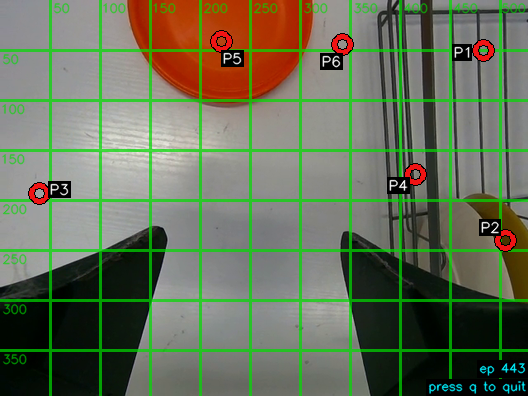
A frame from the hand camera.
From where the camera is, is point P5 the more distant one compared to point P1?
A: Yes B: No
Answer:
B
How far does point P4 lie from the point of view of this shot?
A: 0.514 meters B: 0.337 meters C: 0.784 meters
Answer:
B
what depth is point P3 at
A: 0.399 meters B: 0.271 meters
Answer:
B
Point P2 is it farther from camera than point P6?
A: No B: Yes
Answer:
A
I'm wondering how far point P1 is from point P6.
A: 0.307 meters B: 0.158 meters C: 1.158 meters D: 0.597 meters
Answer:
B
